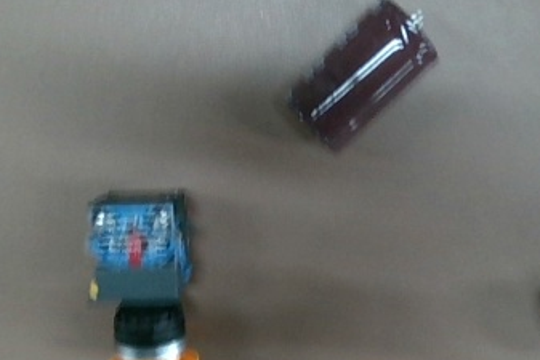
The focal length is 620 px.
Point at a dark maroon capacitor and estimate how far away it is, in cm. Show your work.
Location: (386, 50)
Endpoints: (306, 123), (420, 18)
Apparent size = √((420 - 306)² + (123 - 18)²) = 155 px
Actual size ≈ 5.3 cm
Distance = focal length · actual size / apparent size = 620 · 5.3 / 155 = 21.2 cm
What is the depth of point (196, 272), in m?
0.267
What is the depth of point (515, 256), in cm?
26.0
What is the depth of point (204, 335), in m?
0.276
